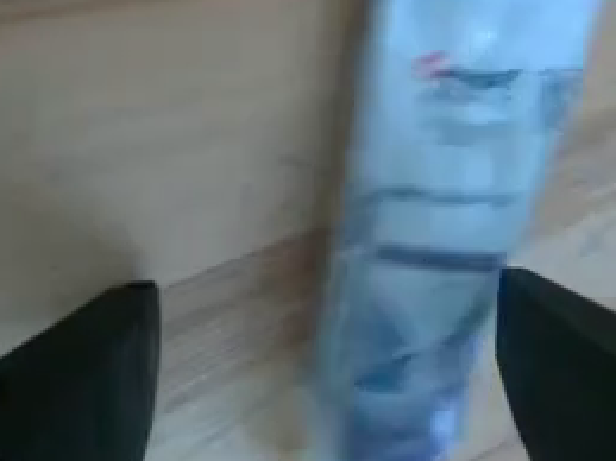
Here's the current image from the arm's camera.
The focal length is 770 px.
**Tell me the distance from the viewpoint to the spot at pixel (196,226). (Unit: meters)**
0.092

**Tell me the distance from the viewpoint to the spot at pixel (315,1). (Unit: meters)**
0.084

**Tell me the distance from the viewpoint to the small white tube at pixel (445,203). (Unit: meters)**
0.099

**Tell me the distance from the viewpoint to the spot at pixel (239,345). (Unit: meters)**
0.105

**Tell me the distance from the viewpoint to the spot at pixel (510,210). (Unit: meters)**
0.103

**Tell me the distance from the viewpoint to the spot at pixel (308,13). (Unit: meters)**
0.085

